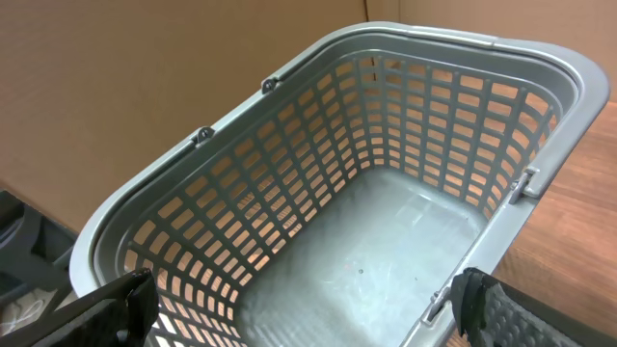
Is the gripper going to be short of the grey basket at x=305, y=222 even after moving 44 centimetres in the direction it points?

no

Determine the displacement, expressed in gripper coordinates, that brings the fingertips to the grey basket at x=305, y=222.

0.7 centimetres to the left, then 22.1 centimetres down, then 35.1 centimetres forward

